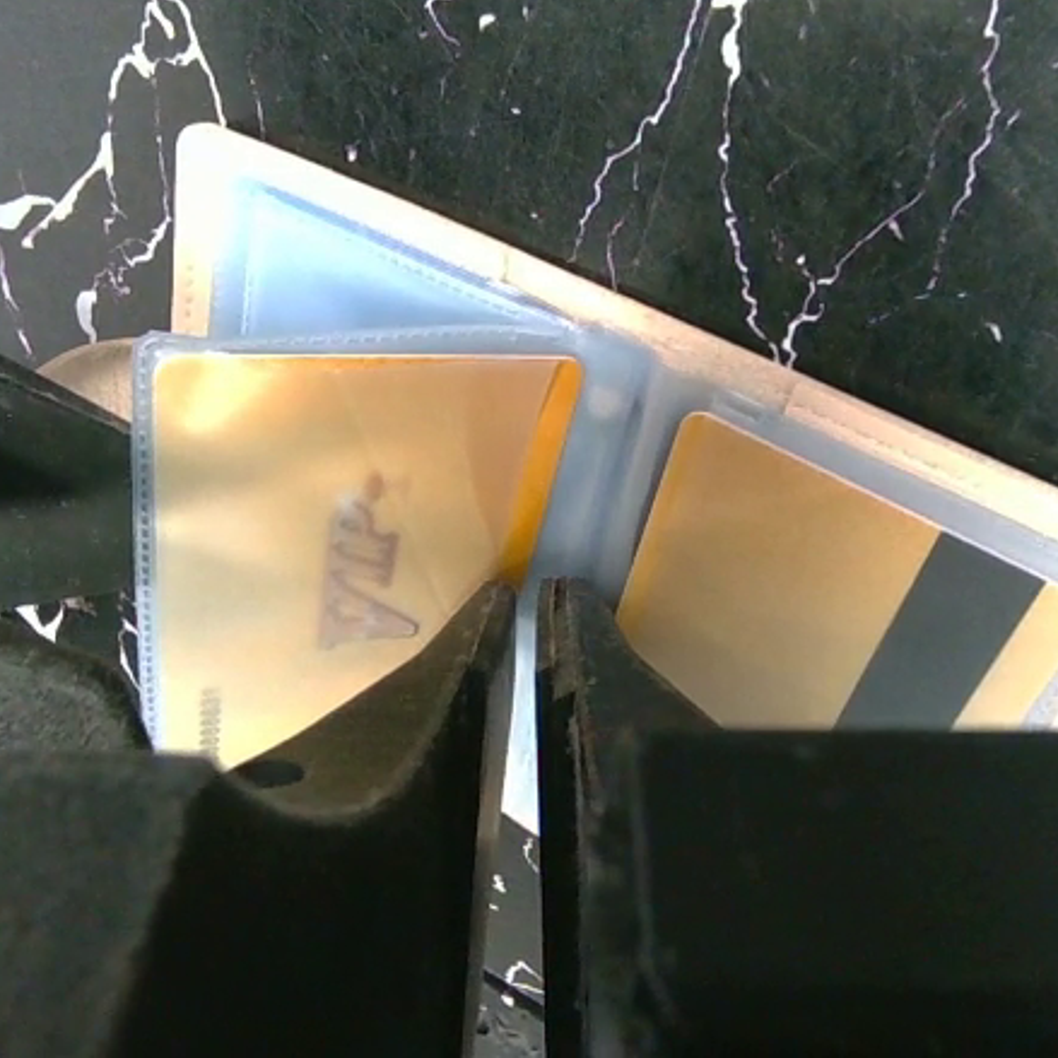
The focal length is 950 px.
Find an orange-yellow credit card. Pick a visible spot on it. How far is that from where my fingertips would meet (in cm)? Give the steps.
Where the fingertips would meet: pixel (526, 595), depth ≈ 14.9 cm
Orange-yellow credit card: pixel (798, 601), depth ≈ 12.6 cm
Ahead = object depth - fingertip depth = 12.6 - 14.9 = -2.3 cm
Right of the fingertips ≈ 3.8 cm
Down from the fingertips ≈ -0.2 cm
Distance = sqrt(ahead^2 + right^2 + down^2) = sqrt((-2.3)^2 + 3.8^2 + (-0.2)^2) = 4.4 cm
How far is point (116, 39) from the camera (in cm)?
14.8
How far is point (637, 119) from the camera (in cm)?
11.8
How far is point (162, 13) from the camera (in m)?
0.14
